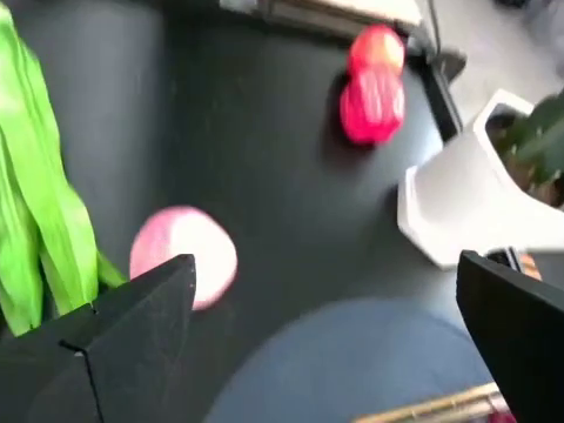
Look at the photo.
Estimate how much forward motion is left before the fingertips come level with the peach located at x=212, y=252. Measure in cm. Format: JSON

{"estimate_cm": 14.7}

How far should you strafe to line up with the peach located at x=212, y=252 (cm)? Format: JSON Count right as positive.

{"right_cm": -7.1}

